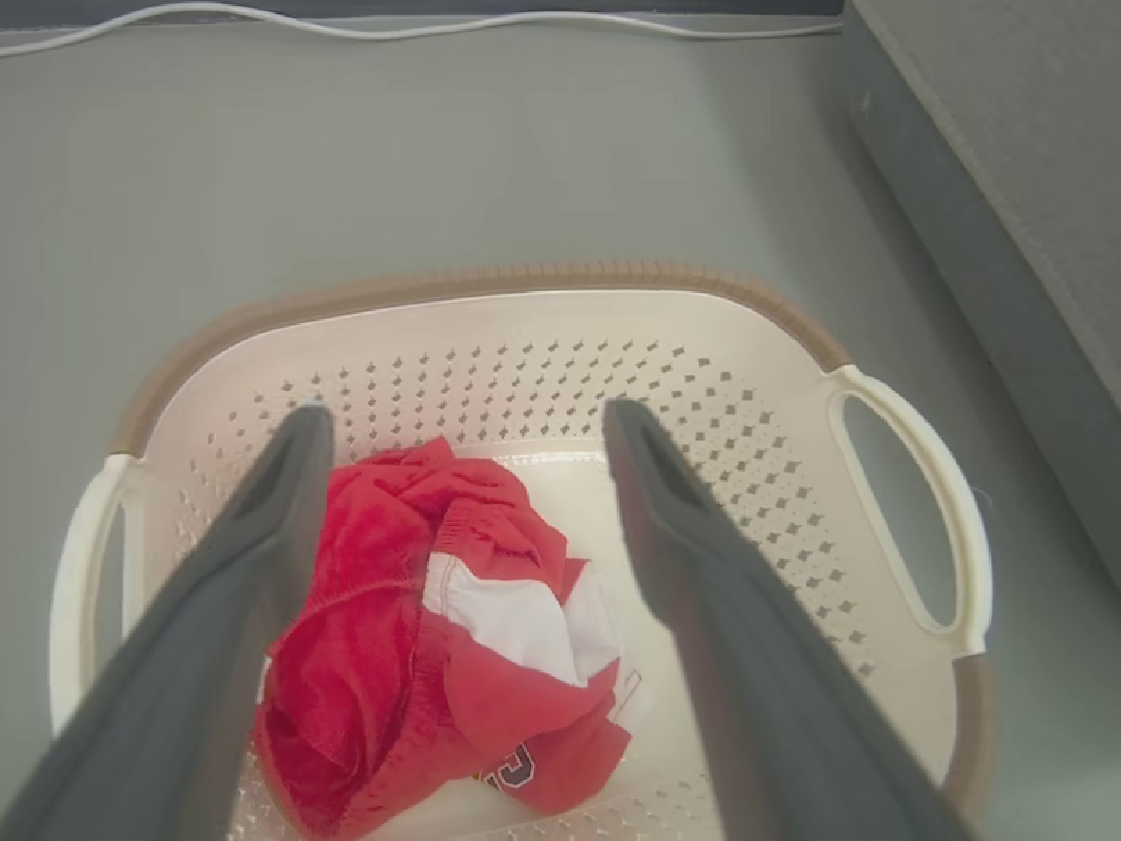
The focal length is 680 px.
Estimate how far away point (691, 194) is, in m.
0.547
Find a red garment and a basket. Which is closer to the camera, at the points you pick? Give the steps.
Red garment: at (443, 672), depth ≈ 28.8 cm
Basket: at (479, 357), depth ≈ 33.4 cm
Comparison: 28.8 < 33.4
Answer: red garment
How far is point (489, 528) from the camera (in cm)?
32.6
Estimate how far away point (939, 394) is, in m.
0.488
